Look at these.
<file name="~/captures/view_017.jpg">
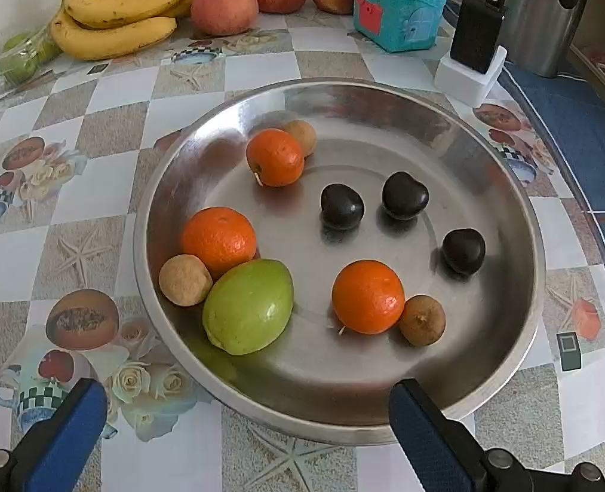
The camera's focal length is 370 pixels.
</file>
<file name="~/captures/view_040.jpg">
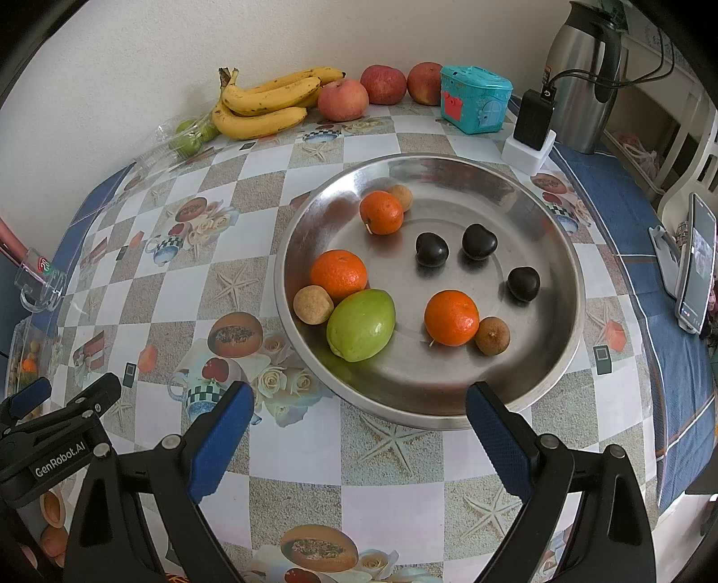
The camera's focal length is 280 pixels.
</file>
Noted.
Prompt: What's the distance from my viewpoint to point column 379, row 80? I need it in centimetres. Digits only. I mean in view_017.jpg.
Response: 30.3

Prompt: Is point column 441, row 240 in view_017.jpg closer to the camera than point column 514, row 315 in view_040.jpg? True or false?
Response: False

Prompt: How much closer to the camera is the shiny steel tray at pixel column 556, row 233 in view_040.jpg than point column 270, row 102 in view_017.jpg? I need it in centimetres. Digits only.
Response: 6.5

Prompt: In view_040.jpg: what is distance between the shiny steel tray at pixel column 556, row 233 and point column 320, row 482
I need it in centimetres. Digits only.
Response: 25.6

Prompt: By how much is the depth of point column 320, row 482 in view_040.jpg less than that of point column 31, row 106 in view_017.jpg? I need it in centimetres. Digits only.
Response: 14.4

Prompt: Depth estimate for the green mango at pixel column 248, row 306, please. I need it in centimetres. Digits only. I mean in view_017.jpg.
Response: 15.8

